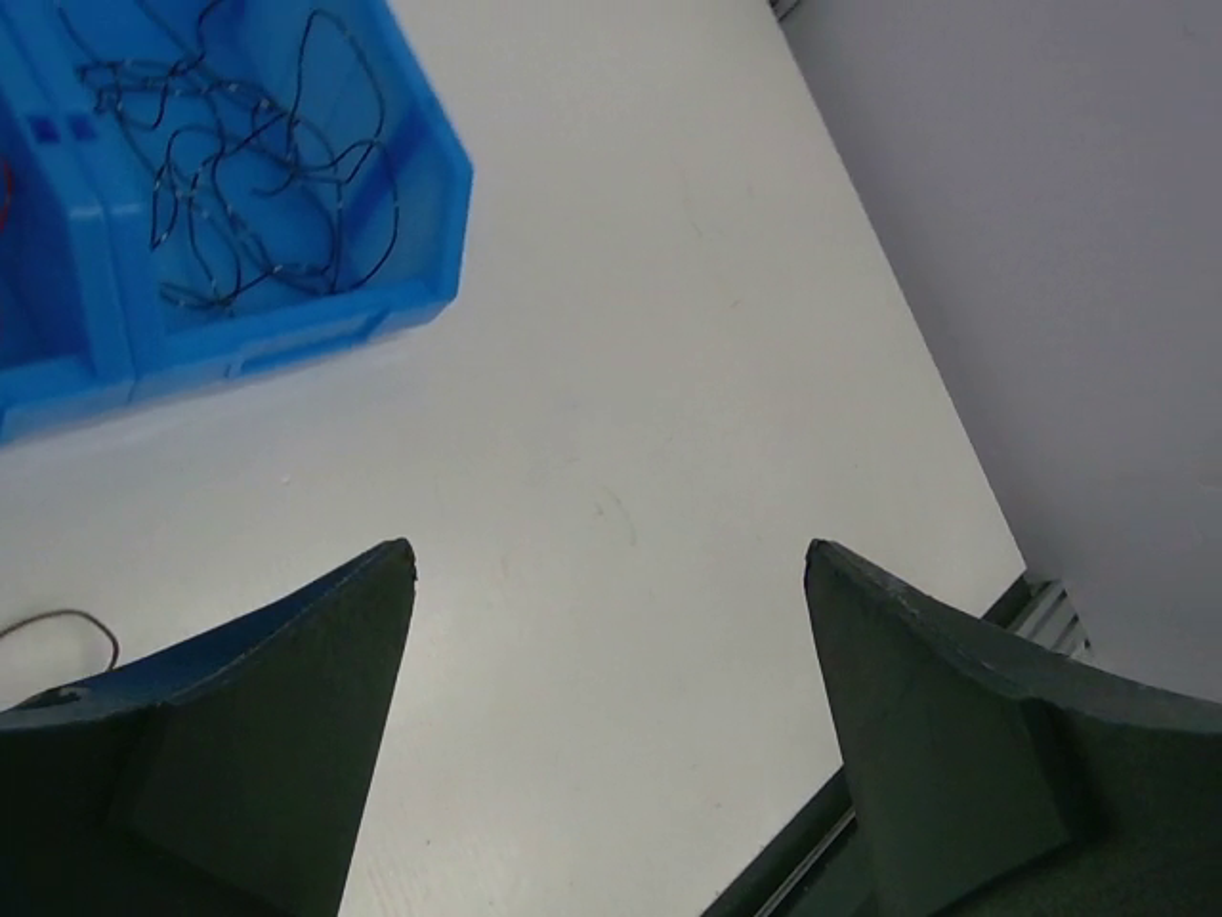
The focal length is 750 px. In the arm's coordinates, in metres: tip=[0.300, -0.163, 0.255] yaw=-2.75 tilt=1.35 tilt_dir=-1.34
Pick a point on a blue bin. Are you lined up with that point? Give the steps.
Blue bin: at (226, 199)
Going straight down, the gripper lands at: (278, 685)
Gap right in the picture ~ -0.069 m
Gap up in the picture ~ 0.225 m
Picture right, in the arm's axes = (cos(yaw), sin(yaw)) = (cos(-2.75), sin(-2.75)) = (-0.924, -0.382)
Picture up, in the arm's axes = (-sin(yaw), cos(yaw)) = (0.382, -0.924)
Move = gap right * picture right + gap up * picture up = -0.069 * (-0.924, -0.382) + 0.225 * (0.382, -0.924) = (0.150, -0.182) m
New position = tip + move = (0.300, -0.163) + (0.150, -0.182) = (0.450, -0.345) m
Length of the move = sqrt(0.150**2 + (-0.182)**2) = 0.236 m
Lined up (within 0.02 m)? 0.236 >= 0.02, so no
